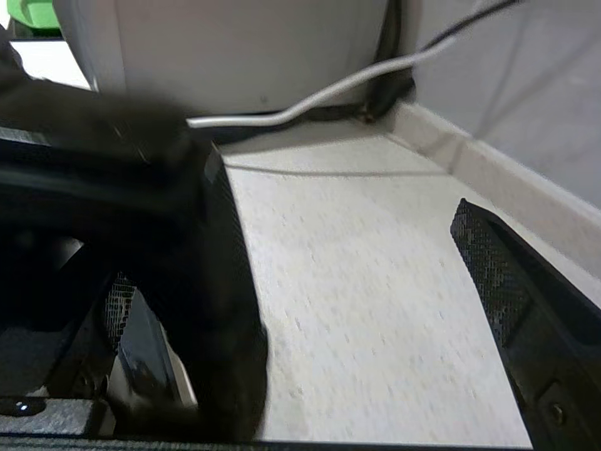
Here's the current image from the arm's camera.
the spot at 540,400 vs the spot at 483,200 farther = spot at 483,200
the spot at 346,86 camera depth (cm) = 41.5
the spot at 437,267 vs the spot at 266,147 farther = spot at 266,147
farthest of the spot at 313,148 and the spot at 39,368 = spot at 313,148
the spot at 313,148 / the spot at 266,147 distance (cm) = 6.1
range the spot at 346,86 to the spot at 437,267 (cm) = 20.1
